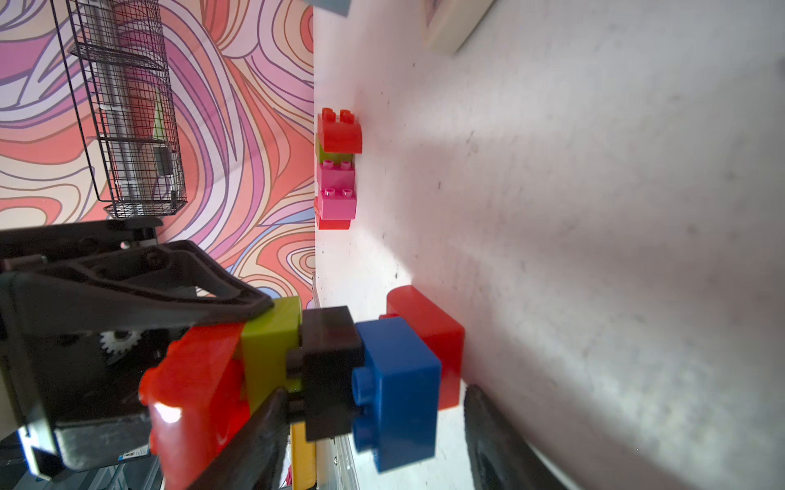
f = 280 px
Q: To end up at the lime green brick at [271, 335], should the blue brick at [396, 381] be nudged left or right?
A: left
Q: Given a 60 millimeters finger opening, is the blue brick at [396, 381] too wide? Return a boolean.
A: false
